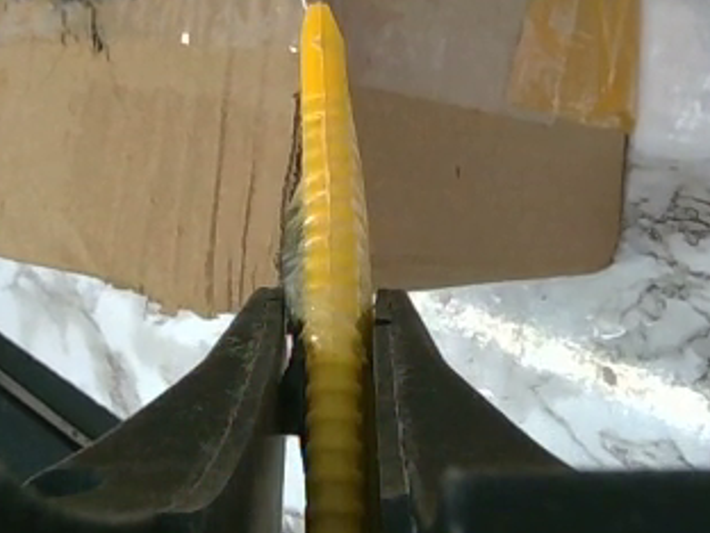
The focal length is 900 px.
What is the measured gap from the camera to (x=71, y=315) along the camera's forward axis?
0.54 m

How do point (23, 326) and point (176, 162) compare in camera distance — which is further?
point (23, 326)

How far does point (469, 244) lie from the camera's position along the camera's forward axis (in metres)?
0.24

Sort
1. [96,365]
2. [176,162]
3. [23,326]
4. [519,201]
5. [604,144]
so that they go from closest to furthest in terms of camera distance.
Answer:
1. [176,162]
2. [519,201]
3. [604,144]
4. [96,365]
5. [23,326]

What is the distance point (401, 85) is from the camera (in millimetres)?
201

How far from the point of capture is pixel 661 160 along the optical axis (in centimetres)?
32.1

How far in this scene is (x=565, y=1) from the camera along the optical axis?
10.25 inches

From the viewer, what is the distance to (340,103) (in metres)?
0.14

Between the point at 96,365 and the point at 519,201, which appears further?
the point at 96,365

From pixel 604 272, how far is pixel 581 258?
0.04 m

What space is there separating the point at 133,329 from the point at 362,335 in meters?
0.40

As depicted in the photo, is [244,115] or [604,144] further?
[604,144]

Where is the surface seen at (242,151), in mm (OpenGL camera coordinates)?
(-24, 25, -193)

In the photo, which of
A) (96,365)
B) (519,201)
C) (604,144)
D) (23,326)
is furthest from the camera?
(23,326)

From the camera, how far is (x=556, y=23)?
25.8 cm

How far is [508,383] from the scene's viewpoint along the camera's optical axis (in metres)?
0.36

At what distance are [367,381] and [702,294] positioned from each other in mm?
230

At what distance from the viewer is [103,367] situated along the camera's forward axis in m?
0.53

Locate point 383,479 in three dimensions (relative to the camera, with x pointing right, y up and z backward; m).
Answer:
(0.002, -0.018, -0.077)

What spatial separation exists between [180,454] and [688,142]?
27.4 centimetres

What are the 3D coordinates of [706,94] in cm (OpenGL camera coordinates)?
(12.4, 6.1, -30.9)

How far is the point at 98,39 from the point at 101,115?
19mm

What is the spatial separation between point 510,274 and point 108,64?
0.13 meters
